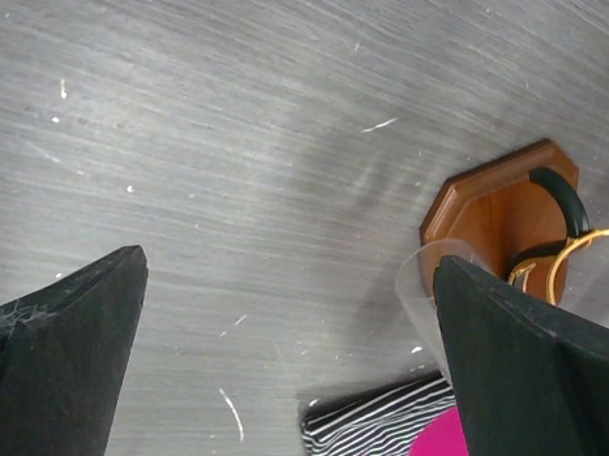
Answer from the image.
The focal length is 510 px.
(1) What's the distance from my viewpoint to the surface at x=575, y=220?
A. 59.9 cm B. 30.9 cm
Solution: B. 30.9 cm
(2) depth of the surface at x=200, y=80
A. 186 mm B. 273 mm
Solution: B. 273 mm
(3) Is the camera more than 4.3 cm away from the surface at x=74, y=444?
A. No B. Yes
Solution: B. Yes
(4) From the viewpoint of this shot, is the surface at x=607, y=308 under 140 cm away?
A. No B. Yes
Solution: B. Yes
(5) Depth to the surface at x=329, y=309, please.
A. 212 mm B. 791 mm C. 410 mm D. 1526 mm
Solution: C. 410 mm
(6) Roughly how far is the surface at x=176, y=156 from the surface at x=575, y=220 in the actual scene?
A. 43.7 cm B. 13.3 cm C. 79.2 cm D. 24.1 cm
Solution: D. 24.1 cm
